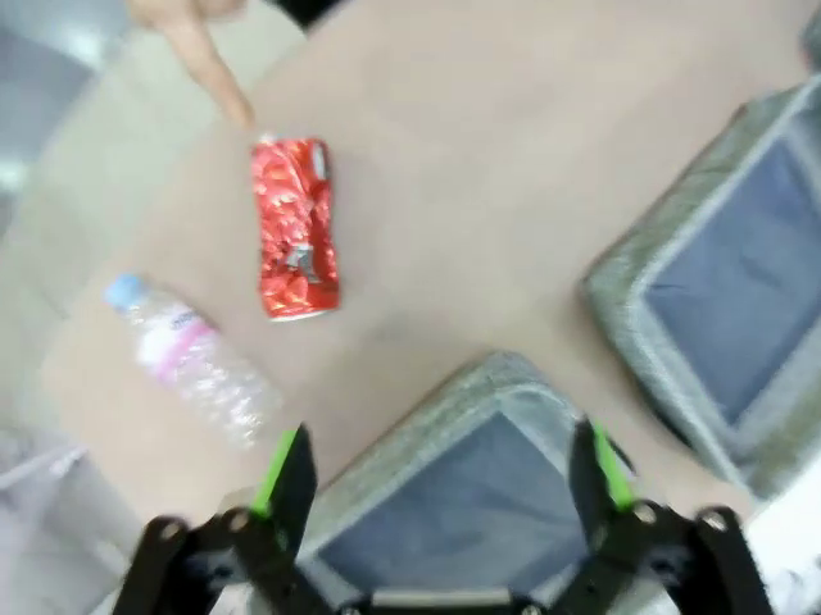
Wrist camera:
Operator: The crushed red can width? In cm, please. Answer in JSON.
Robot: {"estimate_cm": 4.8}
Operator: From the camera, how far is the bottle? In cm, please. Answer in JSON.
Robot: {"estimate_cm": 30.9}
Operator: Give the 3D distance separating the bottle seen at (181, 349) and the crushed red can seen at (289, 167). In cm, please. Answer in JSON.
Robot: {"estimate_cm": 15.1}
